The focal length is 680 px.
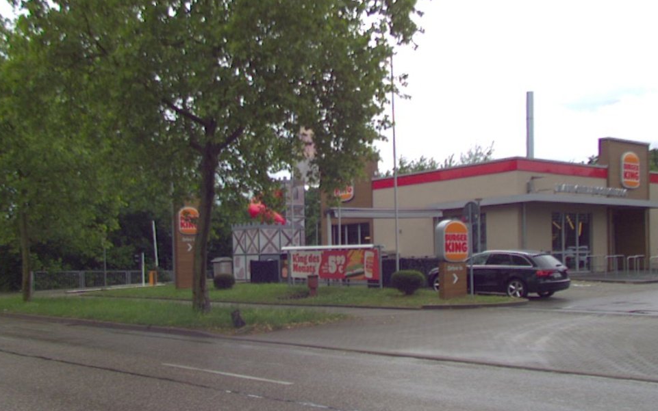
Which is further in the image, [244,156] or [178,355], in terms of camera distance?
[244,156]

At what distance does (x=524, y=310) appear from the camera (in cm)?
1785

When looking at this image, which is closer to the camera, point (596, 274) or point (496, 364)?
point (496, 364)

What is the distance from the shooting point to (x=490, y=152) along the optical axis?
66.5 metres

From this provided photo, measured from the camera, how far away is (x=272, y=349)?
13.1 m

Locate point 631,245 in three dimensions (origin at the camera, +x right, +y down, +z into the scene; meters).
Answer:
(16.27, 2.13, 37.45)

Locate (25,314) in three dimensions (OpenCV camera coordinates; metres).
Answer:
(-10.63, 3.70, 23.29)

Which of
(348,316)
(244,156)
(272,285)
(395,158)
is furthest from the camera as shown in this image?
(272,285)

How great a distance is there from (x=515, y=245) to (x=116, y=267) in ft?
80.0

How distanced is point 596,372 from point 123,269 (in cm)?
3670

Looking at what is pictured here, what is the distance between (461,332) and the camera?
14.4 meters

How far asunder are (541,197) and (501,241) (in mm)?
2715

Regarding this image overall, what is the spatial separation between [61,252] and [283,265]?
1606cm

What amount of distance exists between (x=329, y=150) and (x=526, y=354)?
6940mm

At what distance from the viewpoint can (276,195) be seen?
2070 cm

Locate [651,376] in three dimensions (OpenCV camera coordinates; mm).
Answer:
(4315, 2236, 9192)

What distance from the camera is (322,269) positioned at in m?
25.0

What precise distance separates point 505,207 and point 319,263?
10.1 meters

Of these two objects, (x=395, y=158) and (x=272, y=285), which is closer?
(x=395, y=158)

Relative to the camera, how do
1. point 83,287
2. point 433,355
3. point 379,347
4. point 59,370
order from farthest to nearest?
point 83,287 → point 379,347 → point 433,355 → point 59,370

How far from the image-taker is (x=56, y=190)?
28164 mm

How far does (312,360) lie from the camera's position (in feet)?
37.7

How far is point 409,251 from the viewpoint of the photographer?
35.3 m
